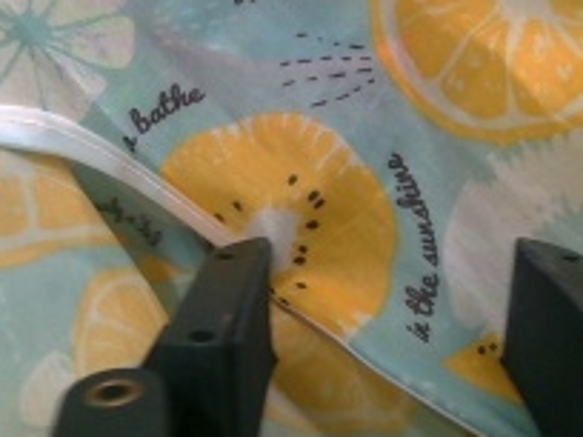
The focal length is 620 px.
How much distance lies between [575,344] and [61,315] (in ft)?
0.250

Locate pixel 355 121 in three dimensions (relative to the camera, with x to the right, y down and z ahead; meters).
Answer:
(0.014, -0.020, 0.132)

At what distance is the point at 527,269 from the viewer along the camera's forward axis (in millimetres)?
91

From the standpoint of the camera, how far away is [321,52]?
127 millimetres

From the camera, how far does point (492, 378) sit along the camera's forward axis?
99mm

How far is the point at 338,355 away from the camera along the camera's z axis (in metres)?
0.105

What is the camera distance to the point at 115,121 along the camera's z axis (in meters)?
0.140

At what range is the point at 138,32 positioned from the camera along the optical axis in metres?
0.133

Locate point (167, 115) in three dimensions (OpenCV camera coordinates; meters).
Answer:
(-0.027, -0.022, 0.140)

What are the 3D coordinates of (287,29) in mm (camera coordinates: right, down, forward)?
(-1, -37, 125)

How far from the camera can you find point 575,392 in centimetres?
7.3

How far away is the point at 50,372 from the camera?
0.314 ft

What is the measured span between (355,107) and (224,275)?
0.185 feet

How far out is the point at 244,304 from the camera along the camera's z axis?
8.2 centimetres
